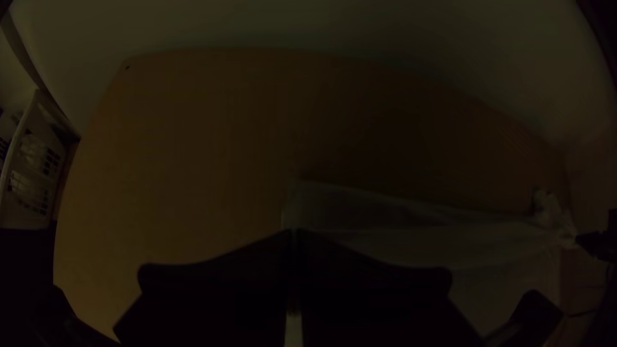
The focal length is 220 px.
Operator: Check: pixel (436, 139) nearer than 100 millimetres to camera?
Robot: no
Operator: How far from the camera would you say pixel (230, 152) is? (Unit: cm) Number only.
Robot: 19.9
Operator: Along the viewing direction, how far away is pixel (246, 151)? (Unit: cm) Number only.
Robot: 20.1
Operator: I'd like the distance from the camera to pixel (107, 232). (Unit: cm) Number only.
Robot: 15.5
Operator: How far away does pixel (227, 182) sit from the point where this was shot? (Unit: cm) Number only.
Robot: 18.8
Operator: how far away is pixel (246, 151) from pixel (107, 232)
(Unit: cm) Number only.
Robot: 16.8
